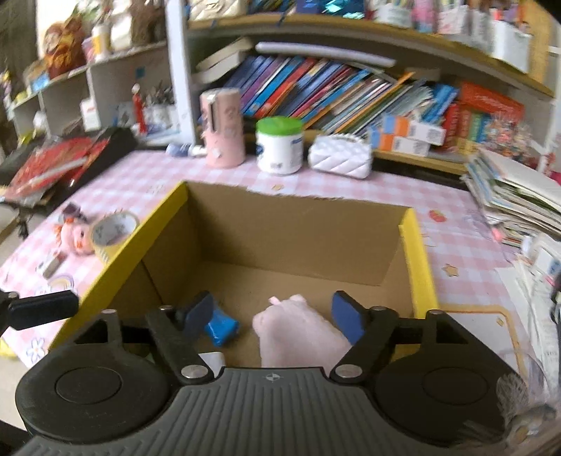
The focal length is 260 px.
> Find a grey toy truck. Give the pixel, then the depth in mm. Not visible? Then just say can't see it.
can't see it
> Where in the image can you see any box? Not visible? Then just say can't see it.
[417, 260]
